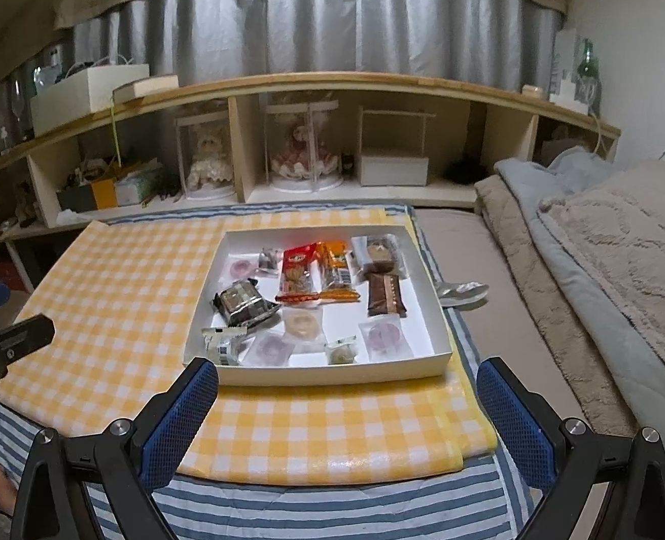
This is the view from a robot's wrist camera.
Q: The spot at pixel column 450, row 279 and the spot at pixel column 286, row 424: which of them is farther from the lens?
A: spot at pixel column 450, row 279
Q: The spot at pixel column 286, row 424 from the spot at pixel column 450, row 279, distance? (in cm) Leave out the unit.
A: 36.1
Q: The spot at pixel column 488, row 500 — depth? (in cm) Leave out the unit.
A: 21.4
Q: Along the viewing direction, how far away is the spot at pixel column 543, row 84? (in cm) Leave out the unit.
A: 70.6
